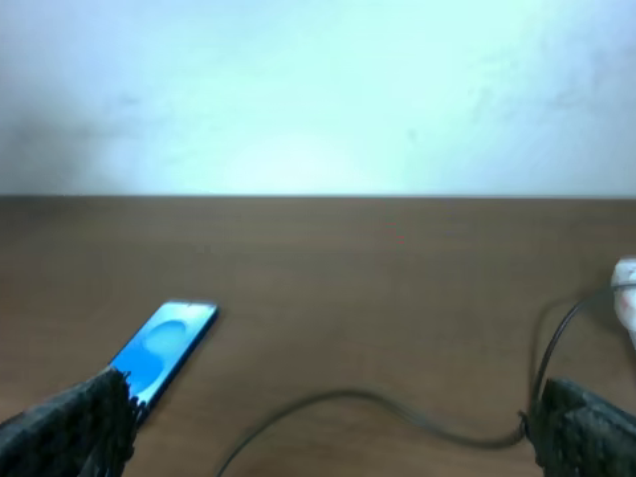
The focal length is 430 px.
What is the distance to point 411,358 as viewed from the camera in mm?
390

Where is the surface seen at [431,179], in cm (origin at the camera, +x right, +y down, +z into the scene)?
(17.1, -8.9, 63.9)

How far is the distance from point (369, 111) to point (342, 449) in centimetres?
45.0

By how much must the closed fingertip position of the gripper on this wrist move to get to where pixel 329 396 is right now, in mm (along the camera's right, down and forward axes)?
(6, 101, 273)

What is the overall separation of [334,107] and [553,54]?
0.289 metres

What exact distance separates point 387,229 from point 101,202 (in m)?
0.551

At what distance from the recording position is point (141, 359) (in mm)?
428

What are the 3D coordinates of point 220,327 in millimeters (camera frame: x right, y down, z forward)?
(-103, 96, 464)

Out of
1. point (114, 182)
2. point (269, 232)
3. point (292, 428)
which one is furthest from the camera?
point (114, 182)

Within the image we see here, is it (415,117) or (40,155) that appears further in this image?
(40,155)

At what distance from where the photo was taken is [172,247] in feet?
2.073

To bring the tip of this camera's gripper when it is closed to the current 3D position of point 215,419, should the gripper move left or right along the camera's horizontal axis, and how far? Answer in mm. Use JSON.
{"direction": "left", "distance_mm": 90}

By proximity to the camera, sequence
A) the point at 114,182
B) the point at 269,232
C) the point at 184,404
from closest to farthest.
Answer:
the point at 184,404
the point at 269,232
the point at 114,182

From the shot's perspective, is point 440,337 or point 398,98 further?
point 398,98

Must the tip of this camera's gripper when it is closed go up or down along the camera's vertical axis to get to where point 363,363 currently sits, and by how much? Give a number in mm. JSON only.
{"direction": "down", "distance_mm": 80}

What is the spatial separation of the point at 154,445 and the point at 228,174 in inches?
18.80

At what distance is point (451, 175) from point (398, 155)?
0.274 ft

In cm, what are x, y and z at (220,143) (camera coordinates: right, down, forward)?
(-15.9, -15.5, 71.2)

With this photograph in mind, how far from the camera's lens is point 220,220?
682 millimetres

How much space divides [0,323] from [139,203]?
0.316 m

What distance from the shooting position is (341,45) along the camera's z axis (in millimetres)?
576

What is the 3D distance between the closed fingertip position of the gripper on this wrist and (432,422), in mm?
275

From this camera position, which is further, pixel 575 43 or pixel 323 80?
pixel 323 80

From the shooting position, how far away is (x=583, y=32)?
48.7 cm

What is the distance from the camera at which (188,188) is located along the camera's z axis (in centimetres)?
78.1

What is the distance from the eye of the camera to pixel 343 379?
1.250 feet

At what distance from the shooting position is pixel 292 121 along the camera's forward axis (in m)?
0.654
